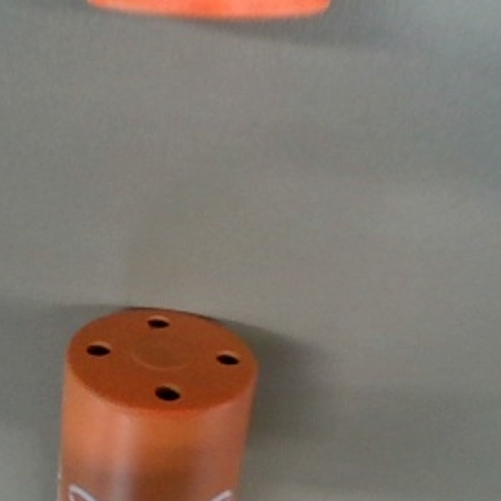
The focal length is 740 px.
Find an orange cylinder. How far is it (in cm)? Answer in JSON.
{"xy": [158, 382], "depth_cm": 16.5}
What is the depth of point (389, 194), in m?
0.17
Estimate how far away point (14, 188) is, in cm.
17.7
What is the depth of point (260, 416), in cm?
20.3
